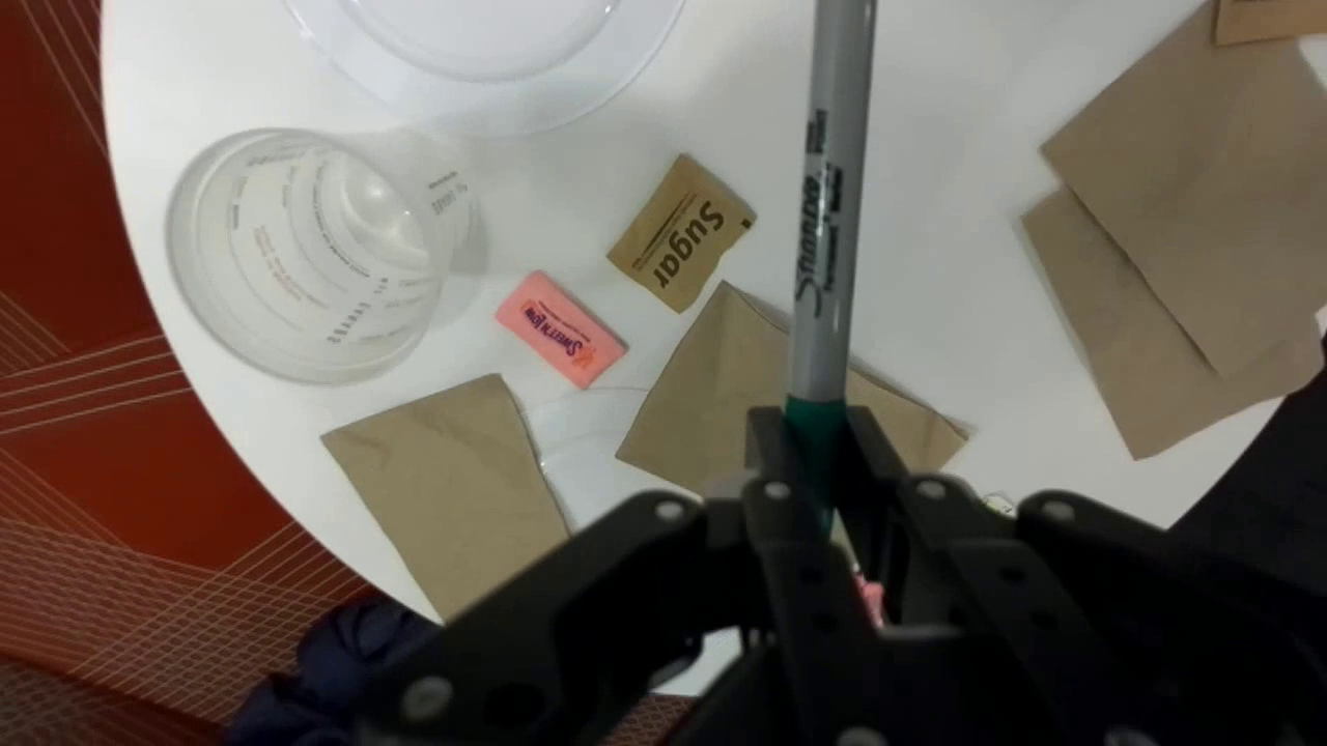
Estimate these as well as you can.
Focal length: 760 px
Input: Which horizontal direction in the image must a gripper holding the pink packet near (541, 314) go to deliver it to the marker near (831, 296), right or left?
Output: Right
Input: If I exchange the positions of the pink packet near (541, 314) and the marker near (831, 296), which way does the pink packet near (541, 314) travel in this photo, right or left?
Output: Right
